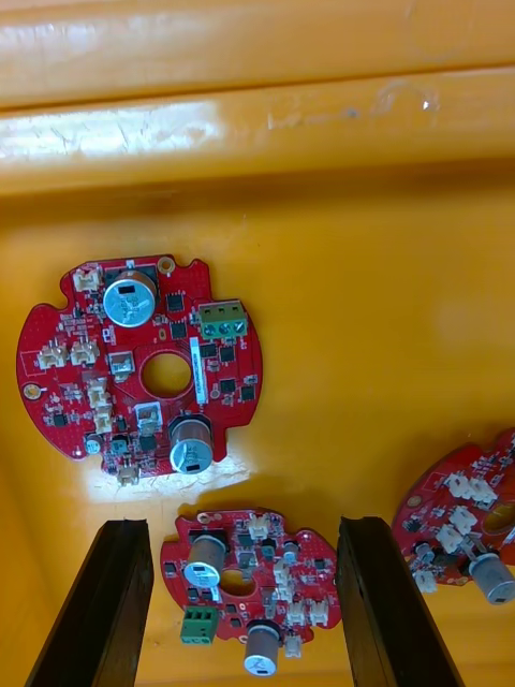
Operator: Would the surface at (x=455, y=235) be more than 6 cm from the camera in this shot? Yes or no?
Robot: yes
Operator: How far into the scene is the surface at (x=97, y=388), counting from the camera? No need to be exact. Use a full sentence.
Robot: The photo places the surface at (x=97, y=388) at a depth of 15 cm.
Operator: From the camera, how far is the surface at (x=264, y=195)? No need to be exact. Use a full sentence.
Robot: The photo places the surface at (x=264, y=195) at a depth of 14 cm.
